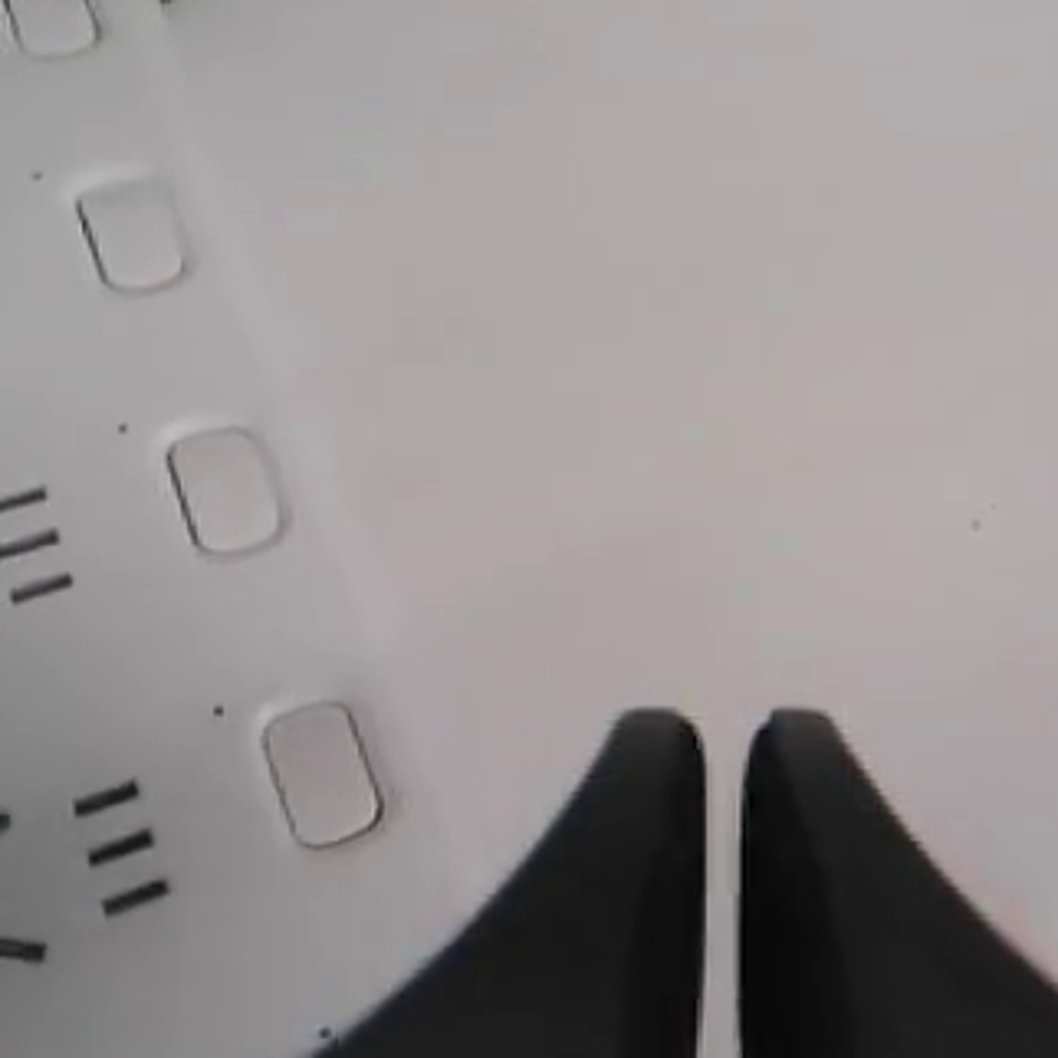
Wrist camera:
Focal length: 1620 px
[request] What would a ruler say the switch at x=317, y=754 is, lengthwise? (in centimetres)
[reply] 1.8
[request] How wide is the switch at x=317, y=754, so I know how far to open the claw? (in centimetres)
[reply] 1.1
[request] Report the depth value at the power strip. (in centimetres)
[reply] 20.1
